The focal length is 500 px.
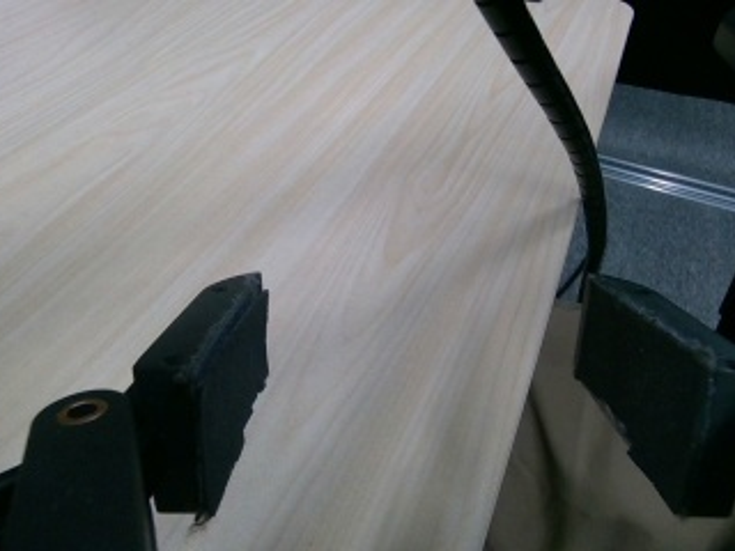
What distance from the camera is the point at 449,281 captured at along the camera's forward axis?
0.697ft

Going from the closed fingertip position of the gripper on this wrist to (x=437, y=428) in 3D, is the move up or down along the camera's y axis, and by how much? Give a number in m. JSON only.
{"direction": "down", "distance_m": 0.045}

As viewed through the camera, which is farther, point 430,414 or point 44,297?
point 44,297

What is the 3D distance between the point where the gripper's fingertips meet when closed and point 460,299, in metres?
0.096

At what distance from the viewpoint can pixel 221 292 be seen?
0.311ft

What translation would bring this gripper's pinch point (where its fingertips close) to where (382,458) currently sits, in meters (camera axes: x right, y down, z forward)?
(-0.007, 0.052, 0.050)

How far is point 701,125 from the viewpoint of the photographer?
141.3 cm

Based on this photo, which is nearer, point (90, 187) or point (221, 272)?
point (221, 272)

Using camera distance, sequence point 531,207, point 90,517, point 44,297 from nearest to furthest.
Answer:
point 90,517 < point 44,297 < point 531,207

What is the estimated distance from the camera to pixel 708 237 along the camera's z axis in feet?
3.688

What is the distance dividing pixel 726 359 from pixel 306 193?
20.4 centimetres

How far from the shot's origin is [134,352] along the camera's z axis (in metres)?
0.191

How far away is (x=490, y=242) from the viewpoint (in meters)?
0.227

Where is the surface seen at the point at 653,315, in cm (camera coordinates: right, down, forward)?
(4.8, 0.7, 8.2)

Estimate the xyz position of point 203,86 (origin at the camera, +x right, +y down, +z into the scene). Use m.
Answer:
(-0.104, -0.120, 0.318)

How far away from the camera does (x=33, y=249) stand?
8.91 inches

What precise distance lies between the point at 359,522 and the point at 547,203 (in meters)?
0.171

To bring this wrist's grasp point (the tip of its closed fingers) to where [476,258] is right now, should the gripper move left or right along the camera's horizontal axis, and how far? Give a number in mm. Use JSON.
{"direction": "right", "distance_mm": 36}

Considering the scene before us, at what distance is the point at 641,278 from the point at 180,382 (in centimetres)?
115.6

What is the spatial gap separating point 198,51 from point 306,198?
0.179 metres

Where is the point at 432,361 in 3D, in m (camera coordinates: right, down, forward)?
(0.025, 0.032, 0.187)

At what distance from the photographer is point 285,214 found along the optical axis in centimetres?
24.0

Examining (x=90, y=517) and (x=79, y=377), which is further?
(x=79, y=377)

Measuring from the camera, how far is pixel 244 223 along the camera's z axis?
0.772 feet

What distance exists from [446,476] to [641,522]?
12.1 centimetres

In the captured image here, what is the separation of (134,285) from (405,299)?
0.114 m

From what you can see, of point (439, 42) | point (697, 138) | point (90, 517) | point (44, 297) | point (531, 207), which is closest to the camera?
point (90, 517)
